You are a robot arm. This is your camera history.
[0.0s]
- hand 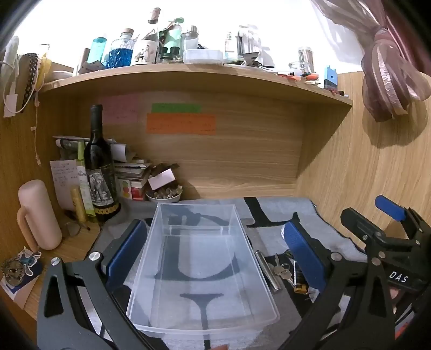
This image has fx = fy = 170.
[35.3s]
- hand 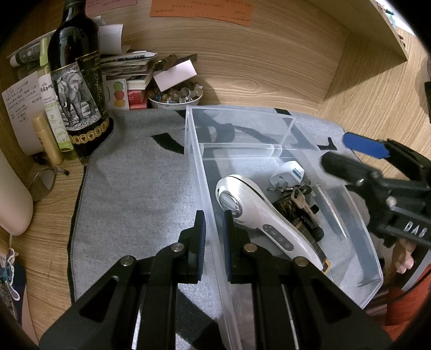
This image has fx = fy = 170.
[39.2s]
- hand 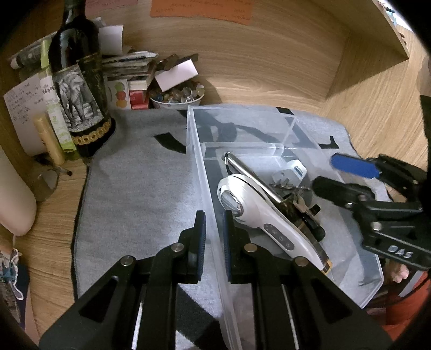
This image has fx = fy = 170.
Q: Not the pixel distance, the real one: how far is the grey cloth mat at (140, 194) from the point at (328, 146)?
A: Just about 401 mm.
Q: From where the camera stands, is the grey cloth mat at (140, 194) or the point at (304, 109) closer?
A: I'd say the grey cloth mat at (140, 194).
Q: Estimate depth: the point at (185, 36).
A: Depth: 244 mm.
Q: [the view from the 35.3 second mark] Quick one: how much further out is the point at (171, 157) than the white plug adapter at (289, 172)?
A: 33 mm behind.
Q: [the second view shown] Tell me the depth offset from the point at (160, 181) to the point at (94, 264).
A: Just about -81 mm.
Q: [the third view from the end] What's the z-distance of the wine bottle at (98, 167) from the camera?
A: 282 mm from the camera.
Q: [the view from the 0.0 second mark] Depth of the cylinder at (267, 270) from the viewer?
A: The cylinder at (267, 270) sits about 249 mm away.
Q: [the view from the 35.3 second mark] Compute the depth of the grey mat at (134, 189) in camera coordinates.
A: Roughly 185 mm.
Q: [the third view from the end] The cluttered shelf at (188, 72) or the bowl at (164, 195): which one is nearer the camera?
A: That's the cluttered shelf.
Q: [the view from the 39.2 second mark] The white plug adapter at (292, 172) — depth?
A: Maybe 192 mm.
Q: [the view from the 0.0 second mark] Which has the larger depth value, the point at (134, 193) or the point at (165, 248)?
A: The point at (134, 193) lies farther out.
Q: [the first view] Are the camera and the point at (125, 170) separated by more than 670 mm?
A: No
